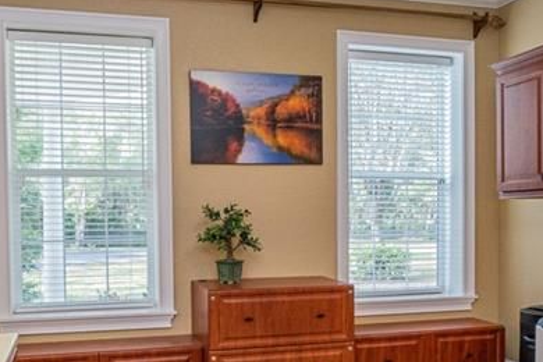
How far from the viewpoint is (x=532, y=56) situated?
12.9 feet

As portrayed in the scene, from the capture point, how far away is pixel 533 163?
3.88 m

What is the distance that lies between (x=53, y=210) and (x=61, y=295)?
573 mm

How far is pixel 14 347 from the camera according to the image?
224cm

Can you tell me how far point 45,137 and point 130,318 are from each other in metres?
1.34

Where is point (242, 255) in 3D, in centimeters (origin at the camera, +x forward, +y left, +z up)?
(437, 20, -54)

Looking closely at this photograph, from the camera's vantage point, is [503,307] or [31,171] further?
[503,307]

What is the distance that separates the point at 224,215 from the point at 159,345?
99 centimetres

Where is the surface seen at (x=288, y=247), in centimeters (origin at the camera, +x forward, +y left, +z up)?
(448, -13, -49)

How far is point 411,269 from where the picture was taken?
4814mm

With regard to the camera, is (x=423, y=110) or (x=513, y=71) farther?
(x=423, y=110)

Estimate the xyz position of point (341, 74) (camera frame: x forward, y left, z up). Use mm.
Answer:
(4657, -521, 780)

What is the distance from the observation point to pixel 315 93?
459 centimetres

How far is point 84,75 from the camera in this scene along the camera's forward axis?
418cm

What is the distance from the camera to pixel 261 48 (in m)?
4.50

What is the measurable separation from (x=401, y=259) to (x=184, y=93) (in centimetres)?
208

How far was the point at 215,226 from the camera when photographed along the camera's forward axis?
4234mm

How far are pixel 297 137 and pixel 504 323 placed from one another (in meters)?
2.24

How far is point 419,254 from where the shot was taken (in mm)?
4848

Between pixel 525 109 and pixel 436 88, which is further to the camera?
pixel 436 88

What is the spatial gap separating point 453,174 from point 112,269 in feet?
8.95
